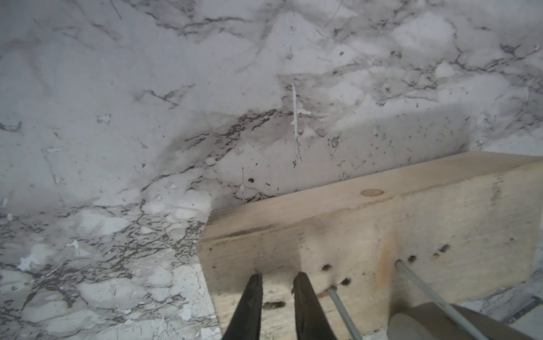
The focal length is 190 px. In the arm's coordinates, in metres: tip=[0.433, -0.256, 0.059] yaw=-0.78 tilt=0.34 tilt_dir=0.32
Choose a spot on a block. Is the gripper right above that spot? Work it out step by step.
Block: pixel (367, 224)
Spot straight below the gripper: (274, 281)
Gap right in the picture ≈ 0.045 m
Gap up in the picture ≈ 0.027 m
Picture right, in the arm's axes = (cos(yaw), sin(yaw)) = (cos(-0.78), sin(-0.78)) = (0.711, -0.703)
Picture up, in the arm's axes = (-sin(yaw), cos(yaw)) = (0.703, 0.711)
Move = gap right * picture right + gap up * picture up = 0.045 * (0.711, -0.703) + 0.027 * (0.703, 0.711) = (0.051, -0.012) m
New position = tip + move = (0.433, -0.256) + (0.051, -0.012) = (0.484, -0.268) m
Distance to move = sqrt(0.051^2 + (-0.012)^2) = 0.052 m
Lined up (within 0.02 m)? 0.052 >= 0.02, so no
